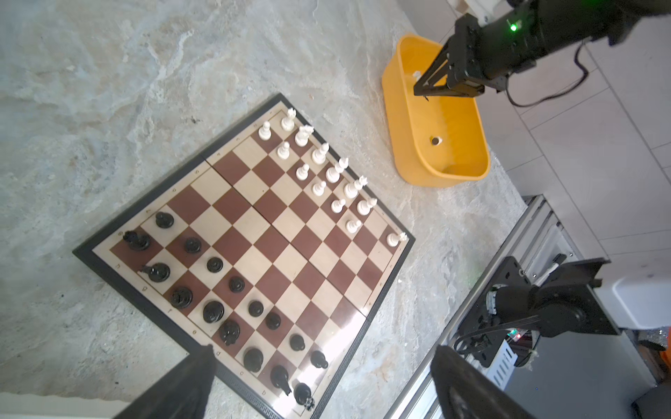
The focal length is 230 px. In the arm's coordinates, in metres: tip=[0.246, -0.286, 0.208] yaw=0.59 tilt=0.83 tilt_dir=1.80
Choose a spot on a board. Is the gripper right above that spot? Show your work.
Board: at (276, 250)
Spot straight below the gripper: (260, 322)
Gap right in the image ≈ 0.014 m
Gap up in the image ≈ 0.075 m
Image right, in the arm's axes = (cos(yaw), sin(yaw)) = (cos(0.59), sin(0.59)) = (0.831, 0.556)
Image up, in the arm's axes = (-sin(yaw), cos(yaw)) = (-0.556, 0.831)
Move = gap right × image right + gap up × image up = 0.014 × (0.831, 0.556) + 0.075 × (-0.556, 0.831) = (-0.030, 0.070) m
Goal = tip + move = (0.246, -0.286) + (-0.030, 0.070) = (0.216, -0.216) m
Distance to move = √((-0.030)² + 0.070²) = 0.076 m
Lined up (within 0.02 m)? 0.076 ≥ 0.02, so no
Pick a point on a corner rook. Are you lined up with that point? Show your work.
Corner rook: at (395, 238)
Spot straight below the gripper: (260, 322)
Gap right in the image ≈ 0.184 m
Gap up in the image ≈ 0.101 m
Image right, in the arm's axes = (cos(yaw), sin(yaw)) = (cos(0.59), sin(0.59)) = (0.831, 0.556)
Image up, in the arm's axes = (-sin(yaw), cos(yaw)) = (-0.556, 0.831)
Move = gap right × image right + gap up × image up = 0.184 × (0.831, 0.556) + 0.101 × (-0.556, 0.831) = (0.097, 0.186) m
Goal = tip + move = (0.246, -0.286) + (0.097, 0.186) = (0.343, -0.100) m
Distance to move = √(0.097² + 0.186²) = 0.210 m
Lined up (within 0.02 m)? 0.210 ≥ 0.02, so no
